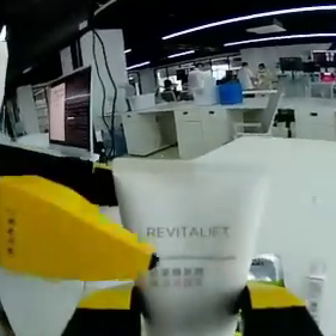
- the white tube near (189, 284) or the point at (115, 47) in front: the white tube near (189, 284)
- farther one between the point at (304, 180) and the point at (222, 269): the point at (304, 180)
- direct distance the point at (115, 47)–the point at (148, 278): 511 cm
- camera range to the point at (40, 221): 8 cm
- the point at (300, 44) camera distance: 467 cm
